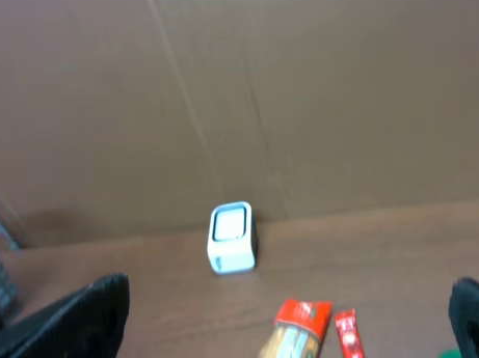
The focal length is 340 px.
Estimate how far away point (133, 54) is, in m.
0.659
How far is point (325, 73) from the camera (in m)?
0.629
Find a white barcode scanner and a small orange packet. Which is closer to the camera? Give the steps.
White barcode scanner: pixel (232, 235), depth ≈ 67.5 cm
Small orange packet: pixel (303, 317), depth ≈ 50.2 cm
Depths: 50.2 < 67.5
Closer: small orange packet
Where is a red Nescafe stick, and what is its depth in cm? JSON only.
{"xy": [345, 318], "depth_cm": 52.2}
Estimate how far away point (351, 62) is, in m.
0.614
